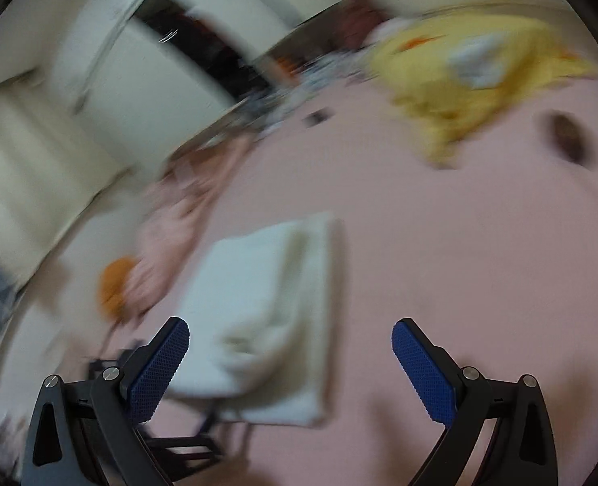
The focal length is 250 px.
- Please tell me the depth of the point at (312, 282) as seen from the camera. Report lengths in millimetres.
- Approximately 280 mm.
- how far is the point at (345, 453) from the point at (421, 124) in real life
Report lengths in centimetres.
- I'd say 40.8 cm.
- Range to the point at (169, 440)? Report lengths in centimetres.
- 16.4 cm.
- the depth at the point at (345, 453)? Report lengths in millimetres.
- It's 146 mm away.
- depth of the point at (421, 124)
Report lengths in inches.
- It's roughly 12.1 in from the lens.
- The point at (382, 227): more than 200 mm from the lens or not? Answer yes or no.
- Yes.
